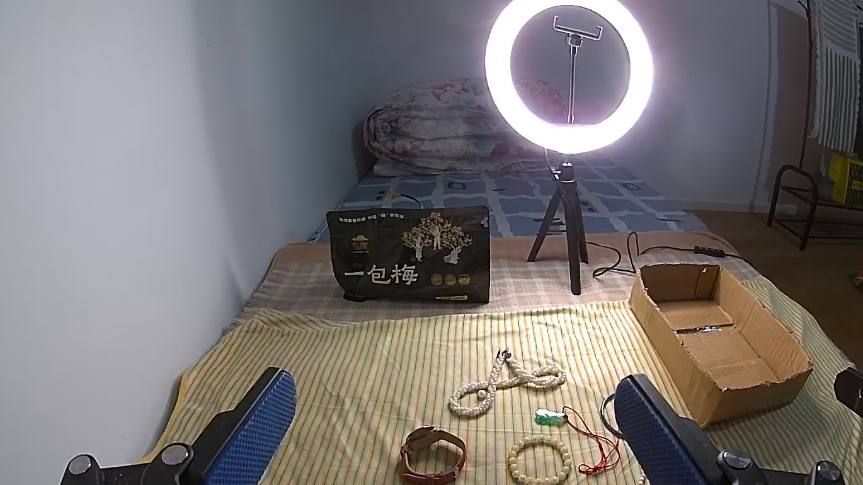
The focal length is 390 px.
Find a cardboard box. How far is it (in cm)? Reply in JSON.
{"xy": [732, 361], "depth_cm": 40.0}
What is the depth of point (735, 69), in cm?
150.6
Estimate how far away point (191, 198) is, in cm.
45.0
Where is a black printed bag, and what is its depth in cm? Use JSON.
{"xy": [385, 251], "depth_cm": 56.2}
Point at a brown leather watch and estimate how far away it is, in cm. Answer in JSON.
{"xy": [424, 436], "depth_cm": 33.9}
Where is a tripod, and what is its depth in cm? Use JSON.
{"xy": [567, 194], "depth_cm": 58.7}
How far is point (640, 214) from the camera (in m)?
0.945
